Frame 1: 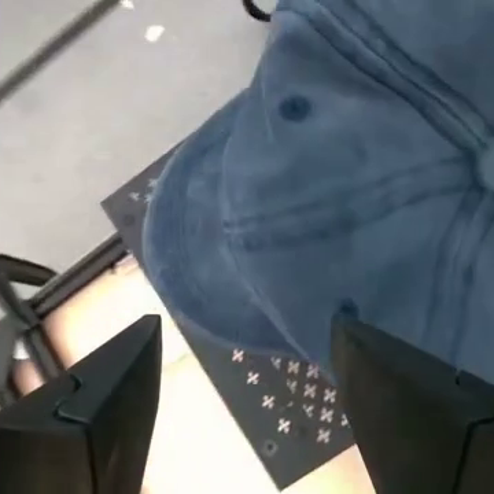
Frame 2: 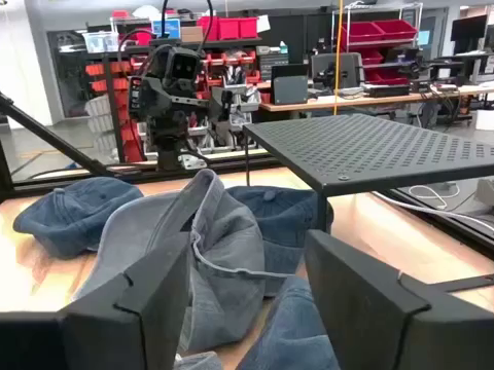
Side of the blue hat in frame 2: left.
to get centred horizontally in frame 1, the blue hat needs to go left.
